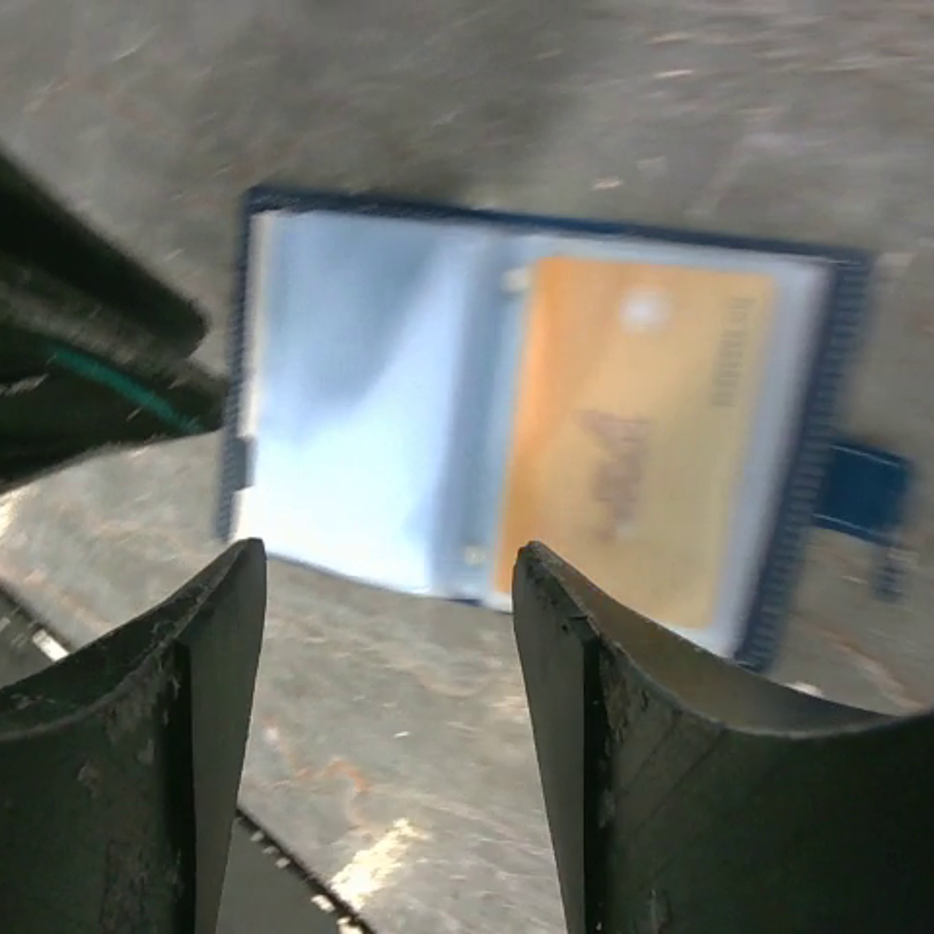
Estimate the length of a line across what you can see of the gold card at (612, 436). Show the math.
Physical span ≈ 5.4 cm
Edges: (514, 425), (744, 453)
Span in pixels = √((744 - 514)² + (453 - 425)²) = 232 px
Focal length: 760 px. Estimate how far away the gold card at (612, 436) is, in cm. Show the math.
Distance from the camera = focal length × physical span / span in pixels = 760 × 5.4 / 232 = 17.7 cm
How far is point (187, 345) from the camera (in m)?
0.172
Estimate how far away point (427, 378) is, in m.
0.197
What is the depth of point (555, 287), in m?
0.183
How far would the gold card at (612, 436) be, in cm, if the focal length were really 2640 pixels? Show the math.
Distance from the camera = focal length × physical span / span in pixels = 2640 × 5.4 / 232 = 61.4 cm
